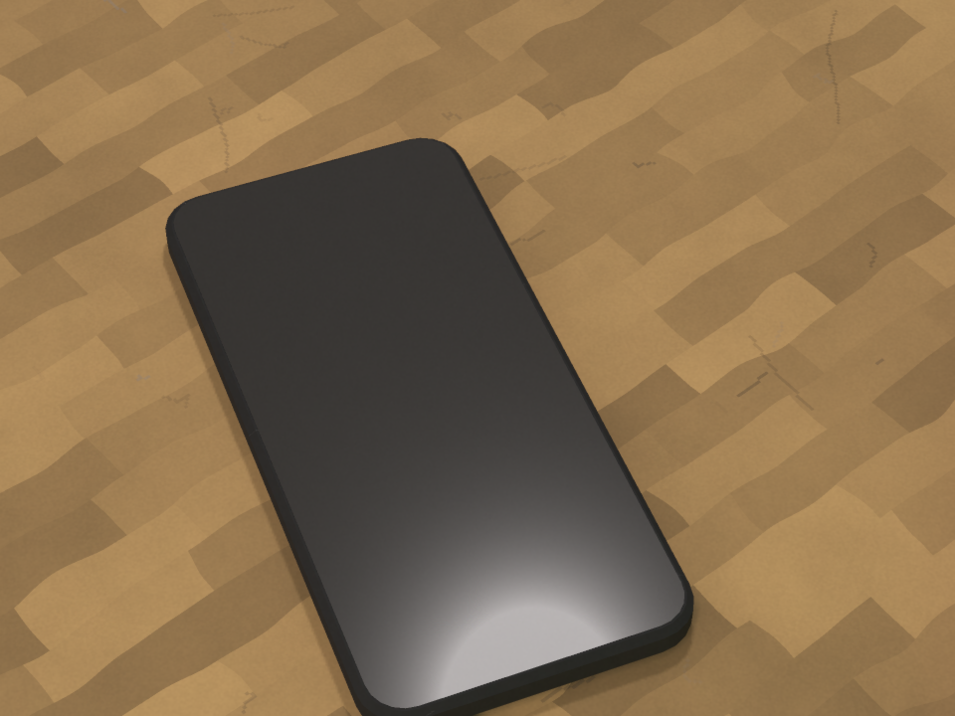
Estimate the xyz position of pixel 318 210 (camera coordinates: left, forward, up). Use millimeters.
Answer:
(36, 538, 33)

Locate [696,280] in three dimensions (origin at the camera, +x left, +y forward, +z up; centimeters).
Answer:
(-5.0, 53.7, 1.7)

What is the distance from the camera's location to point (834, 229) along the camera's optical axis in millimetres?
547

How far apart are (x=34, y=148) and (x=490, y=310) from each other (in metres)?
0.122

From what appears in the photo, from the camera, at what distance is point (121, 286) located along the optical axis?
1.752ft

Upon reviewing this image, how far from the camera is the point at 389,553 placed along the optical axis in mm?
479

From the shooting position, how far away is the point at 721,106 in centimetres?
57.2

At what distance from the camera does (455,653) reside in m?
0.464

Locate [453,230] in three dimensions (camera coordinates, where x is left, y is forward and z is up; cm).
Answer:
(0.5, 53.5, 2.9)

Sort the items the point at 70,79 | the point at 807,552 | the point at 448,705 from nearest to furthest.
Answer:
the point at 448,705, the point at 807,552, the point at 70,79

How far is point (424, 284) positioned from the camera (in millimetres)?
524

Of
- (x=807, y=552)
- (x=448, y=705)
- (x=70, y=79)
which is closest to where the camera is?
(x=448, y=705)

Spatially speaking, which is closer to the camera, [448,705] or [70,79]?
[448,705]

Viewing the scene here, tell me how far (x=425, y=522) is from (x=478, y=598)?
21 mm

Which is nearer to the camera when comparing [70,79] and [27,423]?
[27,423]

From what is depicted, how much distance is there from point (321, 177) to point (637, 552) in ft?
0.407

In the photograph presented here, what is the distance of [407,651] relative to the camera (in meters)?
0.464

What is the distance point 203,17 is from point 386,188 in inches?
3.20

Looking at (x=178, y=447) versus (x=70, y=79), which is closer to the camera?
(x=178, y=447)

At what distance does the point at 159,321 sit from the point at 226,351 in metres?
0.024

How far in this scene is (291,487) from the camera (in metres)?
0.489

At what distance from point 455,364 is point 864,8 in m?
0.160

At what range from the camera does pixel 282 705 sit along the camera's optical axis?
466 mm
